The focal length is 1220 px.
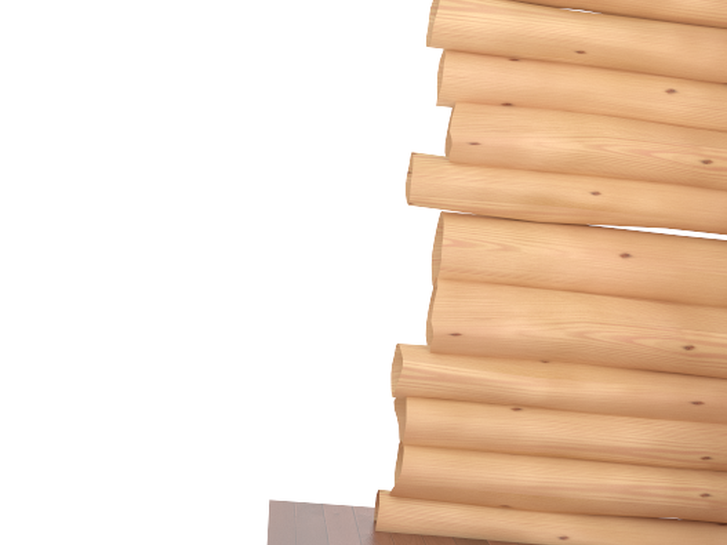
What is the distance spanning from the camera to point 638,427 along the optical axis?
296 inches

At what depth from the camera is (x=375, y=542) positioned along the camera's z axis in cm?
715

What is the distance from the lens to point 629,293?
24.7 feet

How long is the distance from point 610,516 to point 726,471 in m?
0.79

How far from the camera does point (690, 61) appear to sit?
7.32 meters

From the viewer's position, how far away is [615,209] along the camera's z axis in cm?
747

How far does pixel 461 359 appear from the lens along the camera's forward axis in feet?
24.4

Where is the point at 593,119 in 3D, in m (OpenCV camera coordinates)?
(1.41, -0.94, 7.41)

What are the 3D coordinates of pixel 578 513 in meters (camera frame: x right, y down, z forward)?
(1.34, 1.50, 7.58)

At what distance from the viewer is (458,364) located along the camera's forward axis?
24.3 feet

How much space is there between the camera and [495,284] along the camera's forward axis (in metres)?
7.49

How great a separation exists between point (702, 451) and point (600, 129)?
2.11 meters

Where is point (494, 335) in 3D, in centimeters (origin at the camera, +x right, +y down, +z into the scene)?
(79, 38, 735)

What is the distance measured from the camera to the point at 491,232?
7.45 meters

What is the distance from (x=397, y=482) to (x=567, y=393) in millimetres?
1163

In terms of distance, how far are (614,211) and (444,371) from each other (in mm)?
1441

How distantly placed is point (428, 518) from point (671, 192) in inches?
98.4

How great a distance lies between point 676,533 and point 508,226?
2.19 m
